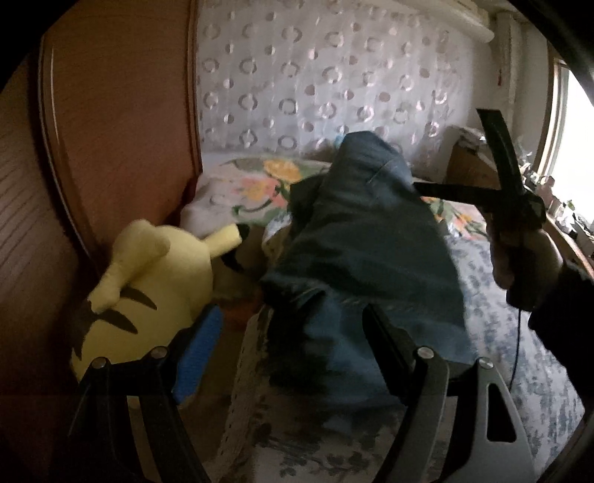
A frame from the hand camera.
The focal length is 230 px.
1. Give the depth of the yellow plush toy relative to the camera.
around 0.315 meters
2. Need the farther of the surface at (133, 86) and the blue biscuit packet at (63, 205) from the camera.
no blue biscuit packet in this image
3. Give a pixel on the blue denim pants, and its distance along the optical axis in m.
(371, 252), 0.167 meters
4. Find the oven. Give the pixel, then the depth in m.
oven not visible
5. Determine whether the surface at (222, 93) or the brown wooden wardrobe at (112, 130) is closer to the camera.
the brown wooden wardrobe at (112, 130)
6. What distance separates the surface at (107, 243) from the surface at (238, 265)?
around 0.361 meters
